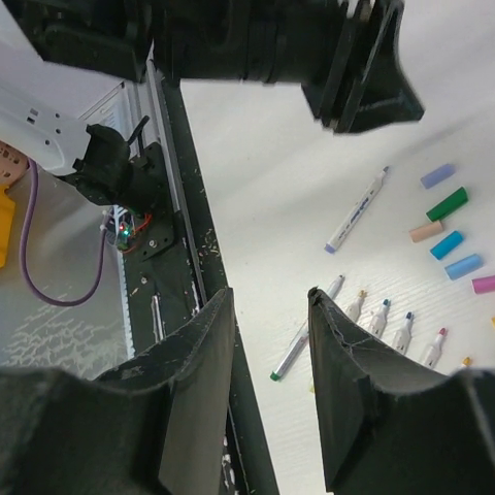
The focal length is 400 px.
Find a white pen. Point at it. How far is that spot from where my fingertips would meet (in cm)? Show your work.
Where the fingertips would meet: at (271, 294), depth ≈ 14.9 cm
White pen: at (371, 191), depth ≈ 43.4 cm
Ahead = object depth − fingertip depth = 43.4 − 14.9 = 28.5 cm
Right of the fingertips ≈ 10.5 cm
Down from the fingertips ≈ -7.9 cm
Straight-line distance = √(ahead² + right² + down²) = √(28.5² + 10.5² + (-7.9)²) = 31.4 cm
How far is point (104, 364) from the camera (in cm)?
55.4
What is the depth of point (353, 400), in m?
0.063
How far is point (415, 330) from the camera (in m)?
0.371
